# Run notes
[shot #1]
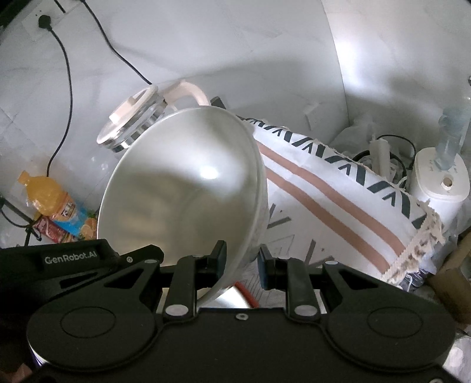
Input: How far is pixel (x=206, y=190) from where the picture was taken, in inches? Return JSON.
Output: {"estimate_in": 7.5}
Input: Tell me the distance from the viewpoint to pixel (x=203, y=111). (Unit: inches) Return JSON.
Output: {"estimate_in": 5.8}
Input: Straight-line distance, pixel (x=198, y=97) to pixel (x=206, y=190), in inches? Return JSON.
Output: {"estimate_in": 9.9}
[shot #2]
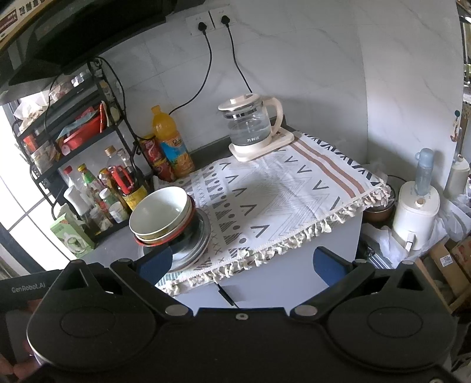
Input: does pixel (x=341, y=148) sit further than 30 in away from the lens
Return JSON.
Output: {"estimate": true}
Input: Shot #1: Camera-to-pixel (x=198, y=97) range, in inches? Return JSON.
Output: {"estimate_in": 14.5}
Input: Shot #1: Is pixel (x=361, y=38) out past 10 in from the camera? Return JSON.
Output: {"estimate": true}
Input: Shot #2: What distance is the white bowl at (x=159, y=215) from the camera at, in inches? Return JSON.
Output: {"estimate_in": 20.3}
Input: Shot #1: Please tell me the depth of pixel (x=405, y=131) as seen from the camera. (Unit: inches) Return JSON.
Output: {"estimate_in": 27.1}
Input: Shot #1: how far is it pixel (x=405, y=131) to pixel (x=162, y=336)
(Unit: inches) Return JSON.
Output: {"estimate_in": 39.3}
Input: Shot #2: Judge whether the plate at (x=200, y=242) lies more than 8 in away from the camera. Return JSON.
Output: {"estimate": true}
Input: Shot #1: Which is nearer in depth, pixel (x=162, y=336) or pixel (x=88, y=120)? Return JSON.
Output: {"estimate": "pixel (x=162, y=336)"}
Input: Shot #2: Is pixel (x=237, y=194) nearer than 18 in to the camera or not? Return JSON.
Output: {"estimate": false}
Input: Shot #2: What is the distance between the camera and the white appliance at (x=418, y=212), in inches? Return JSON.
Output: {"estimate_in": 24.9}
